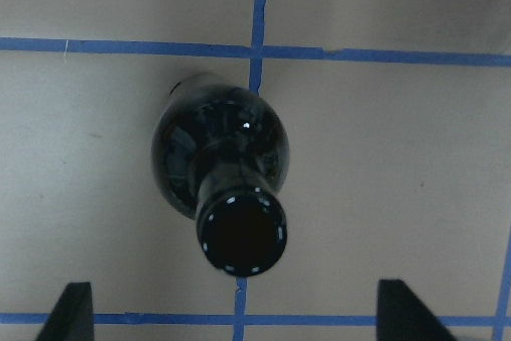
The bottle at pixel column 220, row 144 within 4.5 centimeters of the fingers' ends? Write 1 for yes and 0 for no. 0
